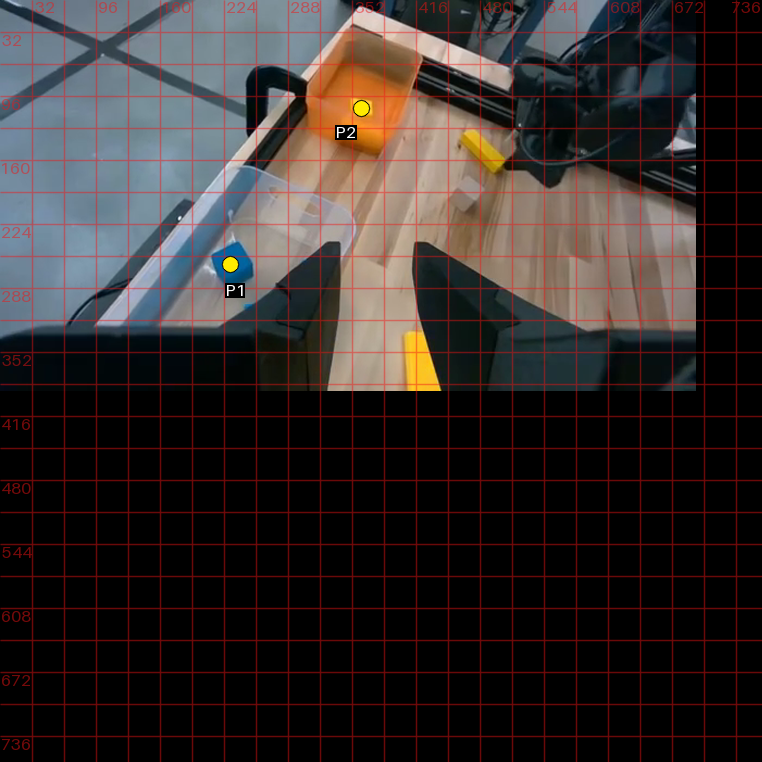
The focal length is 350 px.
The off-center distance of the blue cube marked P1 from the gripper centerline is 12.2 cm to the left.
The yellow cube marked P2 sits 49.5 cm from the camera.
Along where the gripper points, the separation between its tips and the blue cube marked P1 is 19.2 cm.
